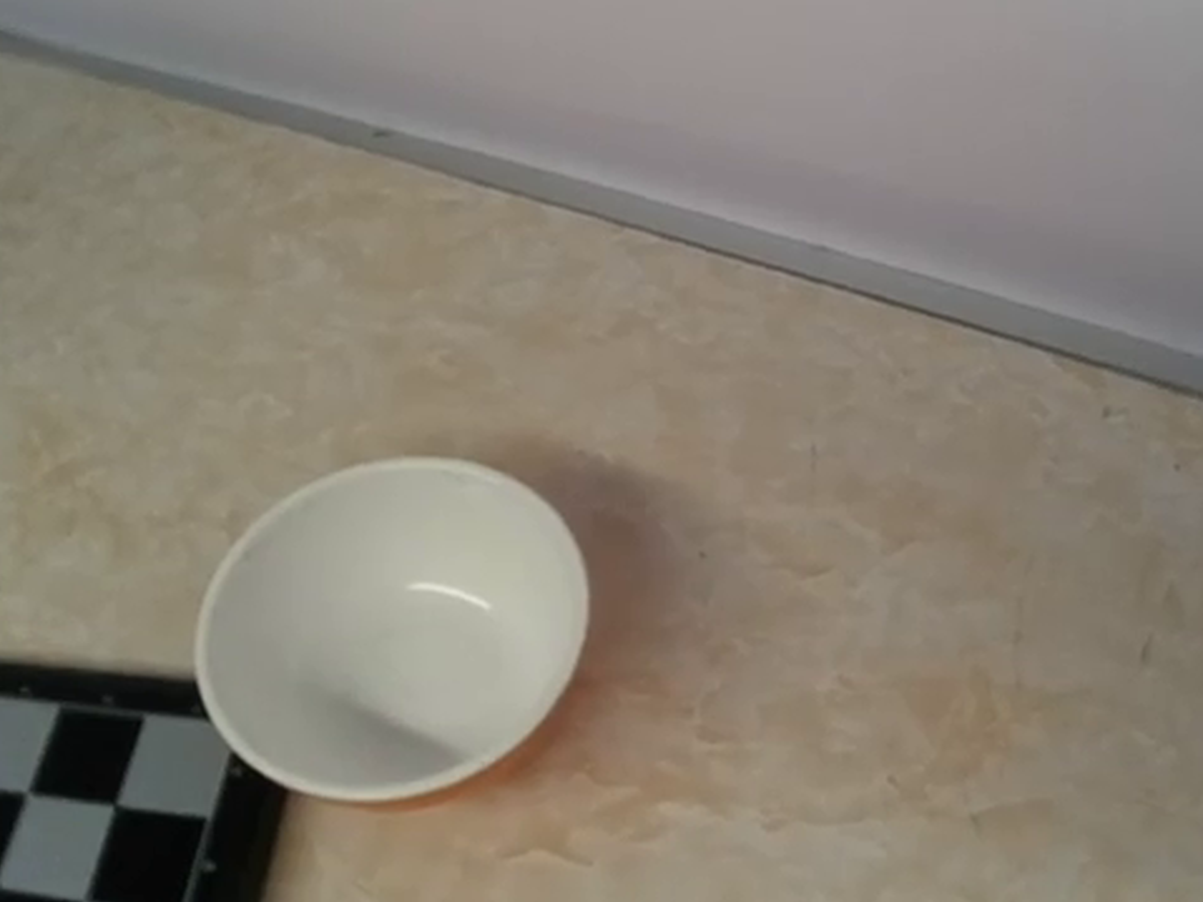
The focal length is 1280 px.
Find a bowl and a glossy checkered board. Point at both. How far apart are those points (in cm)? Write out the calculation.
Bowl: at (395, 621), depth ≈ 40.4 cm
Glossy checkered board: at (116, 825), depth ≈ 35.3 cm
Gap in the image plane ≈ 9.6 cm
Depth gap = 40.4 - 35.3 = 5.1 cm
Distance = √(gap in the image plane² + depth gap²) = √(9.6² + 5.1²) = 10.9 cm
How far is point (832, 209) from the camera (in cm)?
55.3
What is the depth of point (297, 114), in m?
0.637
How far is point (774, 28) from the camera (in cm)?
50.0
